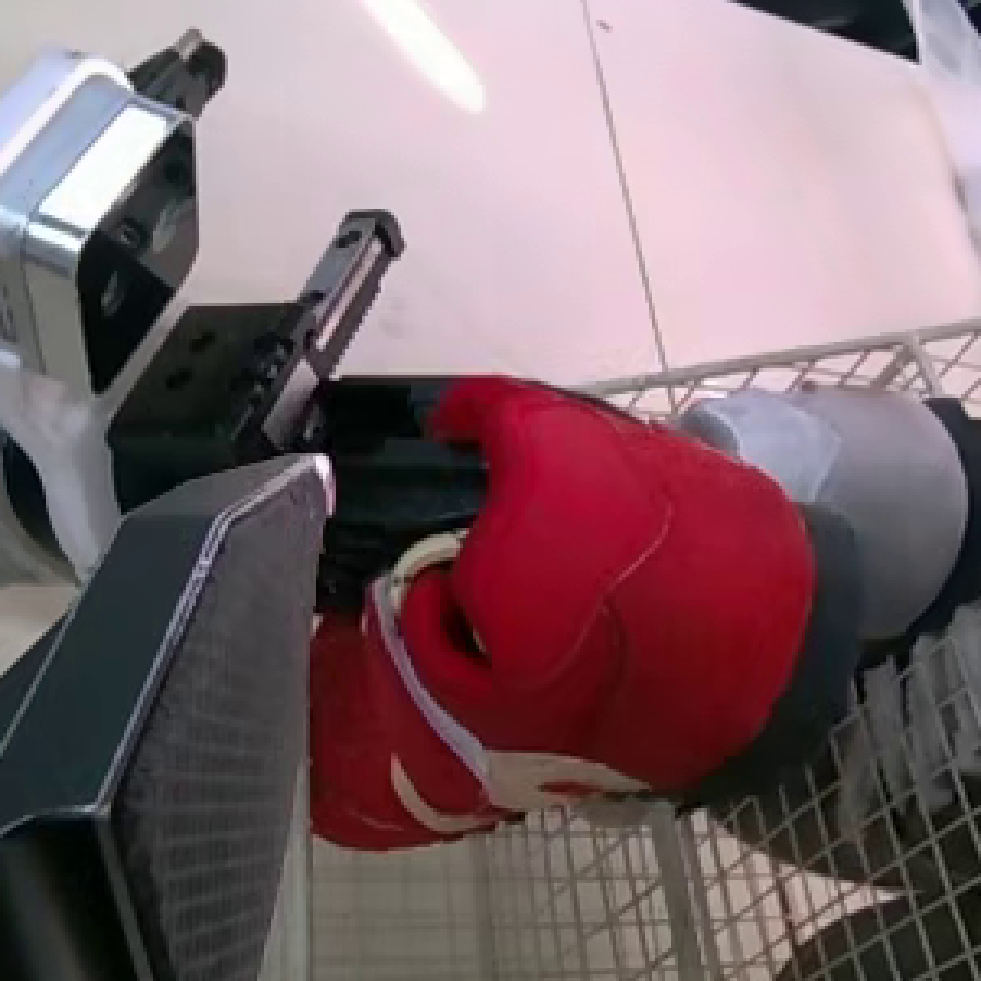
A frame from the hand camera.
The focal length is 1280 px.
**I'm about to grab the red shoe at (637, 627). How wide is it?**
78 mm.

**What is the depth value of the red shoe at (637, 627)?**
184 mm.

